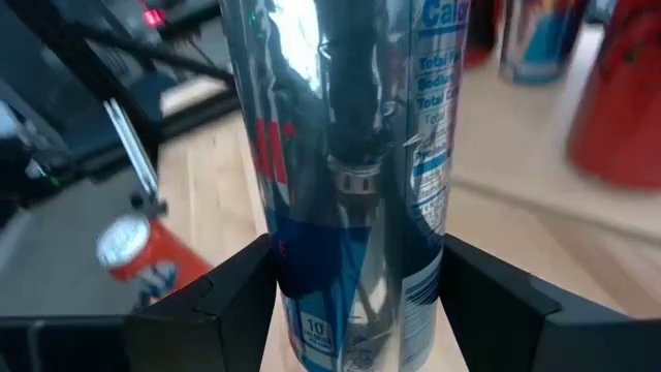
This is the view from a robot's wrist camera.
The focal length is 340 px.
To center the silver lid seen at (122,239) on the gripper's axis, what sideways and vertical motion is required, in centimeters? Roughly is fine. 21 to the left and 10 down
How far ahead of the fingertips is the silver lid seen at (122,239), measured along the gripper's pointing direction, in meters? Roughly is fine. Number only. 0.19
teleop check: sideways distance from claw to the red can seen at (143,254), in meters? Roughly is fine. 0.18 to the left
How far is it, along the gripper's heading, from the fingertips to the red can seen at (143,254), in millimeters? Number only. 172
